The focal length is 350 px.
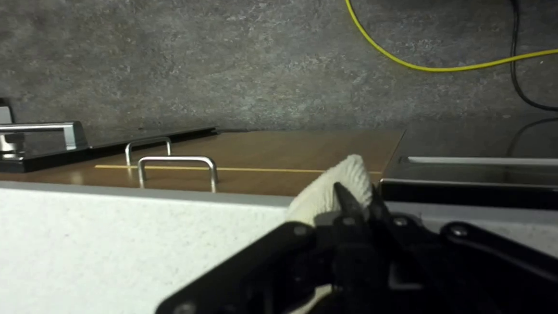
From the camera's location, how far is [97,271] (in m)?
0.328

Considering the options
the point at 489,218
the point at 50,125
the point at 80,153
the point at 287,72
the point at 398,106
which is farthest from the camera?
the point at 287,72

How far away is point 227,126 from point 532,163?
3.484 feet

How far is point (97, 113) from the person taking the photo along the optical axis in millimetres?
1544

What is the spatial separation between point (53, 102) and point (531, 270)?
6.285 ft

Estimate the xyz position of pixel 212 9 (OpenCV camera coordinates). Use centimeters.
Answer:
(-22.8, -50.6, 122.0)

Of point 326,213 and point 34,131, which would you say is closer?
point 326,213

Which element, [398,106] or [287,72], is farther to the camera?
[287,72]

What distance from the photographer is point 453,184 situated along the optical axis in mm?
248

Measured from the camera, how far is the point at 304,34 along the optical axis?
110.2cm

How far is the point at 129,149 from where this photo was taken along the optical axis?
1.929 ft

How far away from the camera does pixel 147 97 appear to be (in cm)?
141.4

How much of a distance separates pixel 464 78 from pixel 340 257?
998 mm

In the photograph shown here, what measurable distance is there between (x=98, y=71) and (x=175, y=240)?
1.449 m

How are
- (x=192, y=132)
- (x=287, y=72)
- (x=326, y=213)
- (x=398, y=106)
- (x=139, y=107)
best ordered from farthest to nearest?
1. (x=139, y=107)
2. (x=287, y=72)
3. (x=398, y=106)
4. (x=192, y=132)
5. (x=326, y=213)

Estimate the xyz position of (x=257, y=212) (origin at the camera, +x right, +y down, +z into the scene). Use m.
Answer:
(-0.015, 0.040, 0.250)

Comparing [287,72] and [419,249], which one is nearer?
[419,249]

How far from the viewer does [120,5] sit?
4.527ft

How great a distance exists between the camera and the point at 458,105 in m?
0.954

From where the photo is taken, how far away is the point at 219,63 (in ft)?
4.094

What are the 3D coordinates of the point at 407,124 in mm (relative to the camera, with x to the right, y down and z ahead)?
(373, -94, 1017)

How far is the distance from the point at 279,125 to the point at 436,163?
2.874 ft

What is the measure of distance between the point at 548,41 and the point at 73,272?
1.072m
